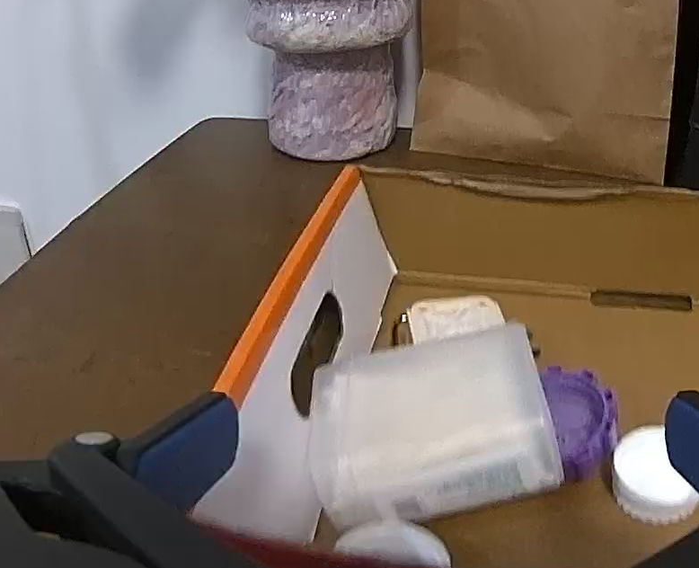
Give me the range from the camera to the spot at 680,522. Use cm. about 23.0 centimetres
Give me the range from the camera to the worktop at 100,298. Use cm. about 38.7 centimetres
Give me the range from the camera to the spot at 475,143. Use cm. about 52.3 centimetres
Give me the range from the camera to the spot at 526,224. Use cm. about 34.7 centimetres
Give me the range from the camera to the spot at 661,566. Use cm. about 6.2 centimetres
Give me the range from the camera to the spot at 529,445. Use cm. about 21.1 centimetres
